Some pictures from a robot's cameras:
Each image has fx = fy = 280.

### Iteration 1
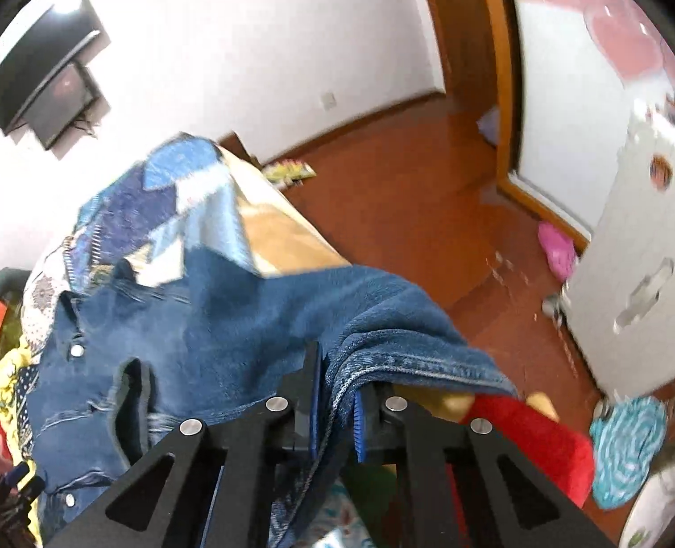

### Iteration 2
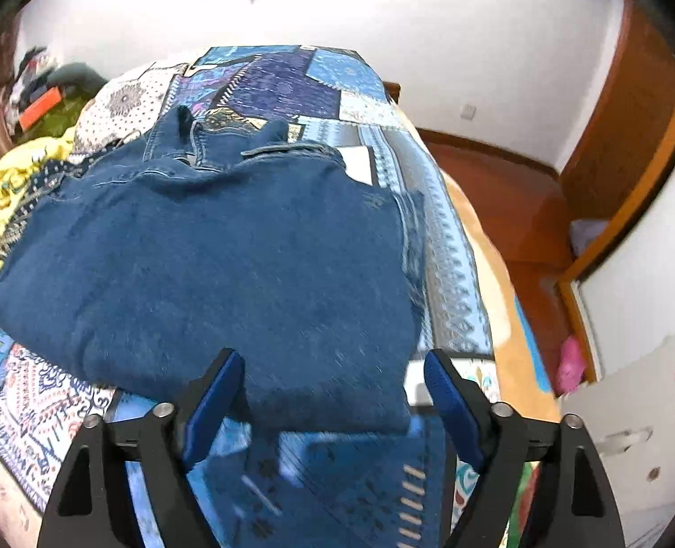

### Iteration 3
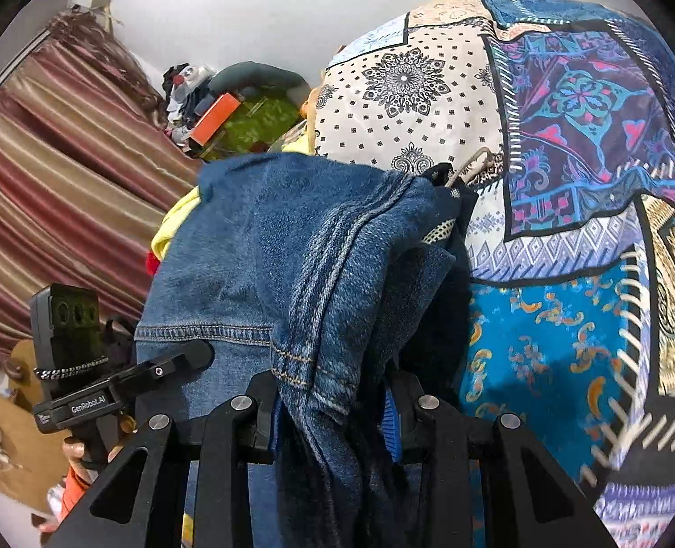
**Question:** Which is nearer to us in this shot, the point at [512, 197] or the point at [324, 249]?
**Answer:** The point at [324, 249].

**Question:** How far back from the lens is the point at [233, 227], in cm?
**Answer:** 15.8 cm.

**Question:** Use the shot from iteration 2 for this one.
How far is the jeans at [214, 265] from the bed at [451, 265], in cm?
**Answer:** 17.7 cm.

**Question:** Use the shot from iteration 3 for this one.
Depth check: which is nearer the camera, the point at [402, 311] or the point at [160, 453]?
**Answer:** The point at [160, 453].

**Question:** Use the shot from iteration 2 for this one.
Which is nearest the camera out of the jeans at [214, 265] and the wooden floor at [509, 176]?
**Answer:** The jeans.

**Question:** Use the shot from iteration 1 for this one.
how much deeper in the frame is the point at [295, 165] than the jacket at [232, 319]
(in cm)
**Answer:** 118.8 cm.

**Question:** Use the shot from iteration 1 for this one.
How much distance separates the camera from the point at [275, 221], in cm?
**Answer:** 31.5 cm.

